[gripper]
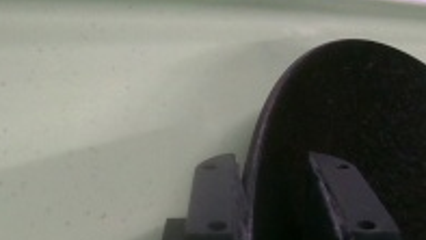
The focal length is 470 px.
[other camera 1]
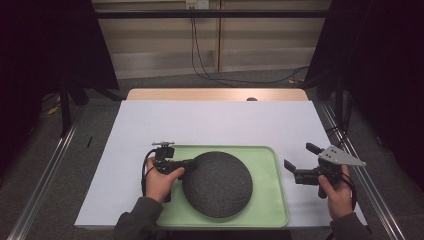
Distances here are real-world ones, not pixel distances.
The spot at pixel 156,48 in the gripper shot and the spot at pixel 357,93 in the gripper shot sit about 7.5 centimetres from each other.
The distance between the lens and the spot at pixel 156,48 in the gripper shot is 14.9 centimetres.
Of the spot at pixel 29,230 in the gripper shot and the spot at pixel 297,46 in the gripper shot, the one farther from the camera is the spot at pixel 297,46 in the gripper shot.
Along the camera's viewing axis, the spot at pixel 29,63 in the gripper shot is 12.2 centimetres out.
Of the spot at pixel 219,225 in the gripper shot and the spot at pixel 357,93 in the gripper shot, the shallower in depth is the spot at pixel 219,225 in the gripper shot.
